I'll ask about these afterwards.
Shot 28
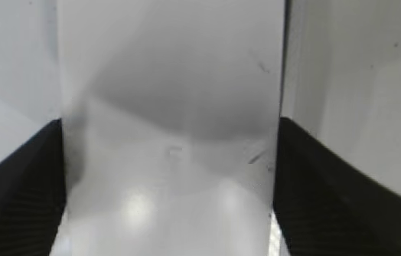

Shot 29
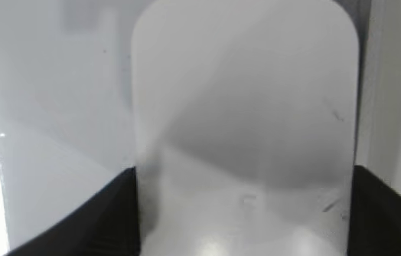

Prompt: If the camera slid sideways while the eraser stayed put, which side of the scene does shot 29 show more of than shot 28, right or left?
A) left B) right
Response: A) left

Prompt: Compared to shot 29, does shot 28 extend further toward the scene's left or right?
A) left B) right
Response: B) right

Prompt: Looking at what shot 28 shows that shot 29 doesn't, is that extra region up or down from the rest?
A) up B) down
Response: B) down

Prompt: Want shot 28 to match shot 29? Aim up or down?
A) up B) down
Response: A) up

